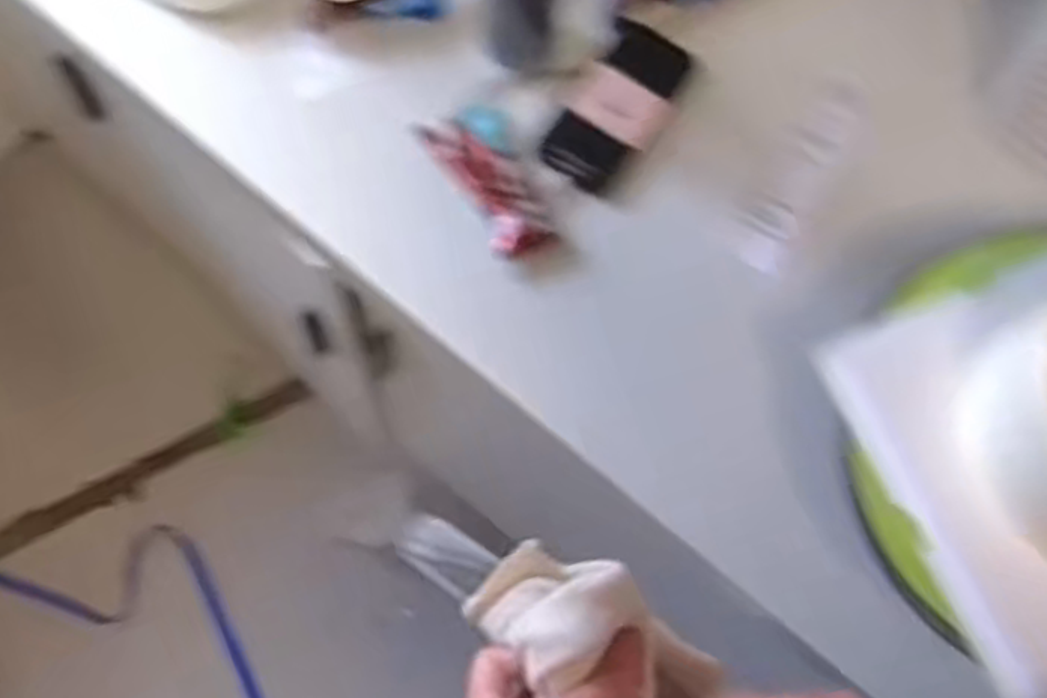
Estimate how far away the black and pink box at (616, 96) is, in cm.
87.1
